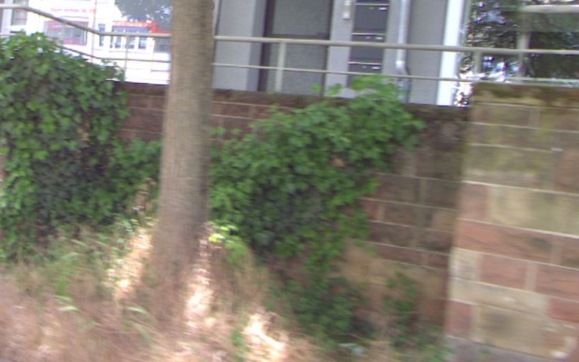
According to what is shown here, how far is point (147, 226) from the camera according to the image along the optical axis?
575cm

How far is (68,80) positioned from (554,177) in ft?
12.0

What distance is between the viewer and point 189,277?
4.56 metres

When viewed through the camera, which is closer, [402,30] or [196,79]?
[196,79]

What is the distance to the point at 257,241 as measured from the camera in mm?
5667

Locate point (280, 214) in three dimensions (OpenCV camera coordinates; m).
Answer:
(-0.09, 0.26, 5.86)

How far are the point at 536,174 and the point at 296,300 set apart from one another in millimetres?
1833

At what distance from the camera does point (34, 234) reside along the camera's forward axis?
18.0ft

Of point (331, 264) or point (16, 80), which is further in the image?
point (331, 264)

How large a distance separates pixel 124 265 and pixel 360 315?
1.98m

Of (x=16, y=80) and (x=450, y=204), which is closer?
(x=16, y=80)

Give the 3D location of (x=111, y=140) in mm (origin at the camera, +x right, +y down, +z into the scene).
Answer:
(-1607, -354, 6341)

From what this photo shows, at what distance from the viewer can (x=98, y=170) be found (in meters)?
6.27

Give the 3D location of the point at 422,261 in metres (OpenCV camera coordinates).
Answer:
(0.95, 0.58, 5.72)

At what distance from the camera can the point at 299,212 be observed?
585 centimetres

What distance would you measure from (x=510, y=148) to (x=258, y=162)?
1.94 meters

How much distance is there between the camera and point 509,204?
421 cm

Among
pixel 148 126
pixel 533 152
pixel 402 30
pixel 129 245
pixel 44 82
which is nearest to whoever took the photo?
pixel 533 152

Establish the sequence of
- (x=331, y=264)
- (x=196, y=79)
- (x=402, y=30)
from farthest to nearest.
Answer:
1. (x=402, y=30)
2. (x=331, y=264)
3. (x=196, y=79)

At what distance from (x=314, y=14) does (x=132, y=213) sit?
4648 millimetres

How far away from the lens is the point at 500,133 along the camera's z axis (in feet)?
13.9

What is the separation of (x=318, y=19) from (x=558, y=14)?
5.36m

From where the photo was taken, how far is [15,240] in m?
5.37
